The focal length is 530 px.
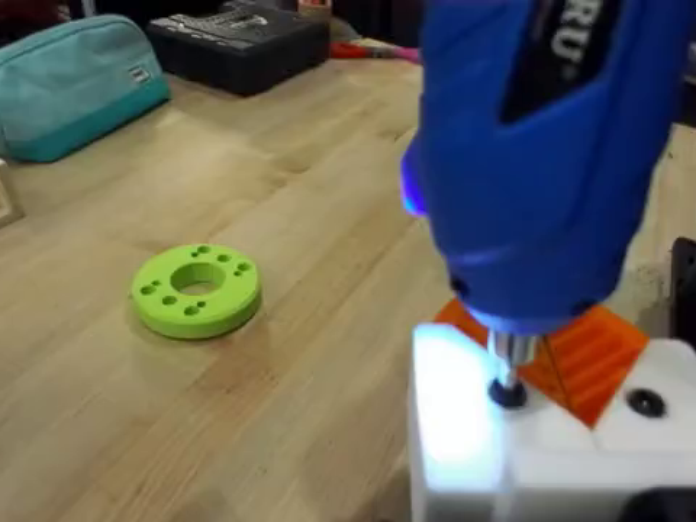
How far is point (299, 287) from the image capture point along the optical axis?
1.404 ft

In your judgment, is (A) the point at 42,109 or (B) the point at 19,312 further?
(A) the point at 42,109

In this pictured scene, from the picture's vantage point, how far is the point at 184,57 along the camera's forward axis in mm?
725

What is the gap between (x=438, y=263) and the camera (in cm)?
46.9

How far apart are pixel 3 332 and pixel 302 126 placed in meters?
0.404

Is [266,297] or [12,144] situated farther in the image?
[12,144]

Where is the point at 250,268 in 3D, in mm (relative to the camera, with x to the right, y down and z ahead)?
(-74, 6, 409)

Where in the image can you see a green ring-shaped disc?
[196,287]

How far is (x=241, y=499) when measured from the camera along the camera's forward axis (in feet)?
0.945

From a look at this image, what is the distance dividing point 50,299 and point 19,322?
0.026 meters

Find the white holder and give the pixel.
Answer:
(569, 450)

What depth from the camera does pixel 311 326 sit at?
394 mm

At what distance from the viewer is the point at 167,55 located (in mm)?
741

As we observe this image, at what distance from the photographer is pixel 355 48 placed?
2.951ft

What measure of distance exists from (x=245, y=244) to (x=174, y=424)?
0.184 meters

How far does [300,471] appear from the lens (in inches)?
11.90

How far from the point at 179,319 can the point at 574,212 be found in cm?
31.9

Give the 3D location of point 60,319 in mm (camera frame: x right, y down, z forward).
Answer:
(-198, 41, 382)

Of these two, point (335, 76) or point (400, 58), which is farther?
point (400, 58)
